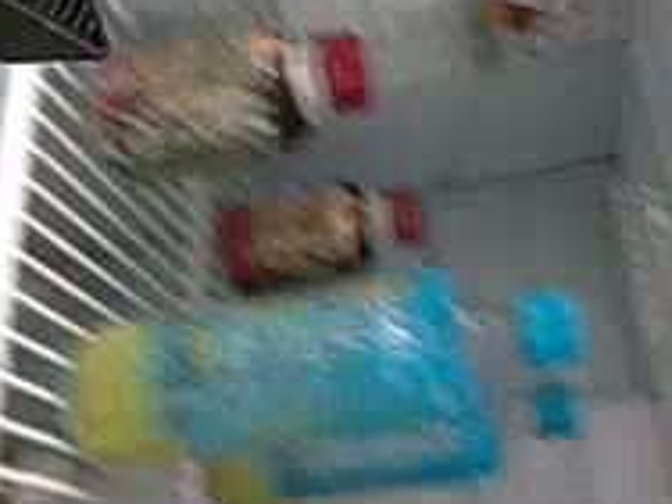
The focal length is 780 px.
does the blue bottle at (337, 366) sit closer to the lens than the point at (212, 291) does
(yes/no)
yes
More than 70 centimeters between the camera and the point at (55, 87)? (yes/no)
no
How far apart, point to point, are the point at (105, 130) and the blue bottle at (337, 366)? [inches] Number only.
6.6
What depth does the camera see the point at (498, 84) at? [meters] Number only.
0.521
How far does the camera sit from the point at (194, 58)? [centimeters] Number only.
36.6
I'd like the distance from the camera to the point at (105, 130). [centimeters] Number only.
37.3
